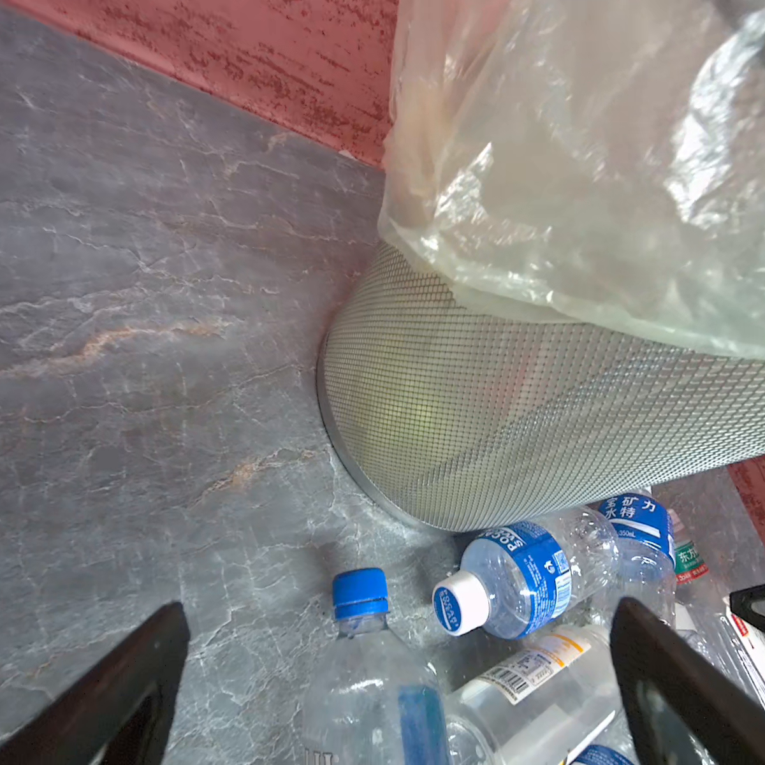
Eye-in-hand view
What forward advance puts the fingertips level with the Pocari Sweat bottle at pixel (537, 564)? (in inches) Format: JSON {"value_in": 5.5}
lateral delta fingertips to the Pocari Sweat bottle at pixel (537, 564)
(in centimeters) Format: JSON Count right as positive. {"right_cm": 9.3}
